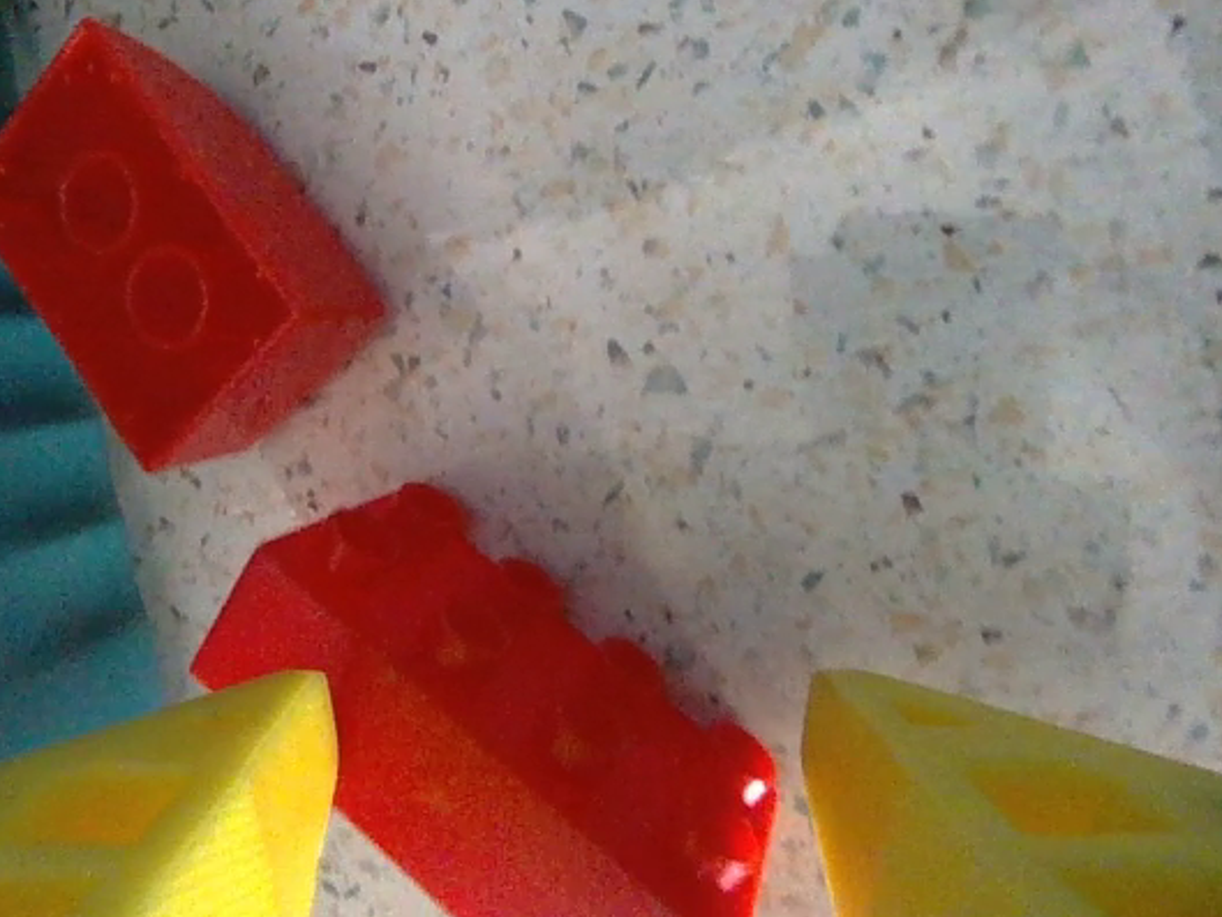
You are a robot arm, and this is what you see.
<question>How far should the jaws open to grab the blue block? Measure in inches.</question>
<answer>not in the image</answer>
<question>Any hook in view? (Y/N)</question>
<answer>N</answer>
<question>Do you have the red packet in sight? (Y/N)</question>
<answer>N</answer>
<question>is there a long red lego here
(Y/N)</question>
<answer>Y</answer>
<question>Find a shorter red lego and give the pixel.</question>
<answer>(x=169, y=276)</answer>
